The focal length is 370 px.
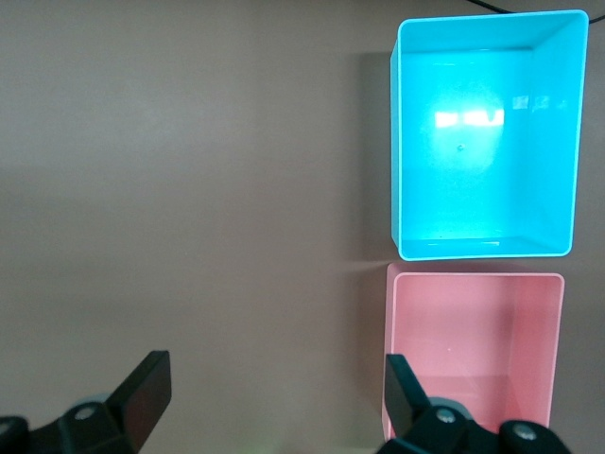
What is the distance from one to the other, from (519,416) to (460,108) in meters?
0.524

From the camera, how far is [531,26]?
49.7cm

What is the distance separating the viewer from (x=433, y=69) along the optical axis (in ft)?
1.886

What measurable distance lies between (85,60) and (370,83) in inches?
18.32

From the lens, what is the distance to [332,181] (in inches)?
23.87

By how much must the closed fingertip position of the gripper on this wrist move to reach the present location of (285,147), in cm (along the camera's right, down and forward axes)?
(-2.0, -19.3, 43.7)

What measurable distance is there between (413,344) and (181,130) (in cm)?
53.8

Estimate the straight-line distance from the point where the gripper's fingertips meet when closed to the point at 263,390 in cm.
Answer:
55.5

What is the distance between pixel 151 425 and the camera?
133mm

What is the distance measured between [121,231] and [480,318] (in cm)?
63.9

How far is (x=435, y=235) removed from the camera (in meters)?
0.611

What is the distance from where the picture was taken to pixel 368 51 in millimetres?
576

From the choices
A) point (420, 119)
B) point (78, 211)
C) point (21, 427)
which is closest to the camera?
point (21, 427)

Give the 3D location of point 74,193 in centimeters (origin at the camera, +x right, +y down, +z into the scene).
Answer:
(-39.7, -6.0, 62.4)

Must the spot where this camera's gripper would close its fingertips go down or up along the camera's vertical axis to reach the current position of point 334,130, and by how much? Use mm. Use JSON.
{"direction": "up", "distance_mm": 218}

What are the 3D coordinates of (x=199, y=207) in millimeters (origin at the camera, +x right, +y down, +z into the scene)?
(-178, -35, 620)

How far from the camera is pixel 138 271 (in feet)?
2.098

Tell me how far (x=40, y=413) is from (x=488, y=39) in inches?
39.58

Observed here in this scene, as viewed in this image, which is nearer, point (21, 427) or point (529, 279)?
point (21, 427)

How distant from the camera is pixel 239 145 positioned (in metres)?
0.603

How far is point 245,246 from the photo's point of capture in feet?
2.056

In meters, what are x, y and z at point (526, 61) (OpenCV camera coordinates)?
(0.346, -0.262, 0.567)

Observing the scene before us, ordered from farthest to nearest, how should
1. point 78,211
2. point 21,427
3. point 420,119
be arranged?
1. point 78,211
2. point 420,119
3. point 21,427

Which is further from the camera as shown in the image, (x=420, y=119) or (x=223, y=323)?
(x=223, y=323)

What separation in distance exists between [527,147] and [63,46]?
768 millimetres

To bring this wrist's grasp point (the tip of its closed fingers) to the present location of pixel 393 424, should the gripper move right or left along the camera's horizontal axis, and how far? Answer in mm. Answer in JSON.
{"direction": "right", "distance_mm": 43}
